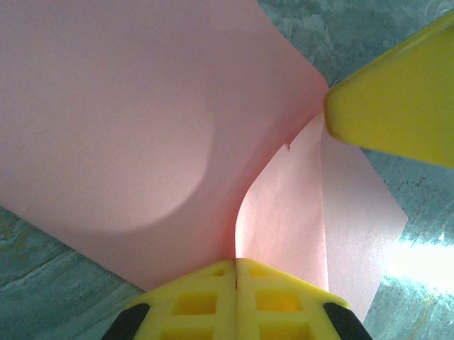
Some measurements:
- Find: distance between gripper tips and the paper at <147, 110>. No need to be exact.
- 6cm
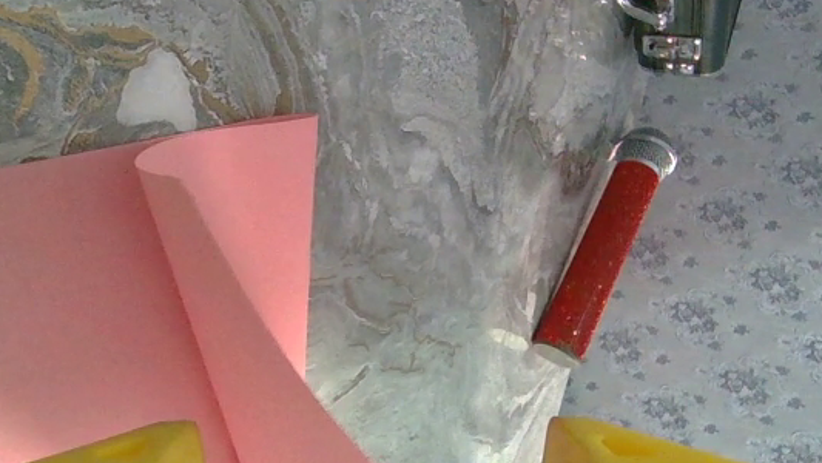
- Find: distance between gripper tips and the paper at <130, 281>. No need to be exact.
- 7cm
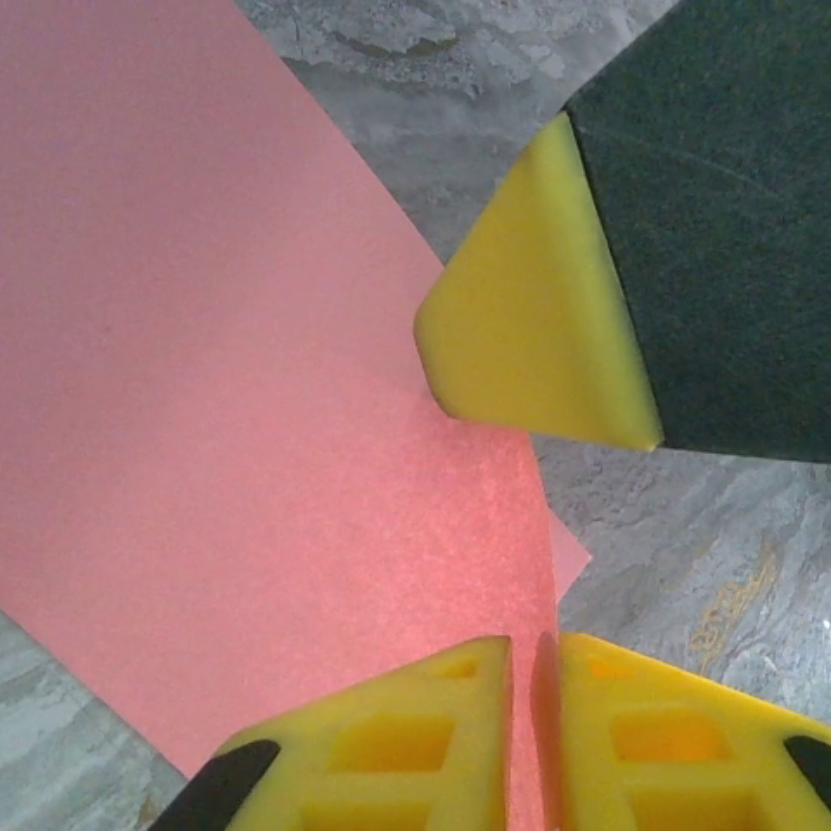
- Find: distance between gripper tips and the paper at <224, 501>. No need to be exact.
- 8cm
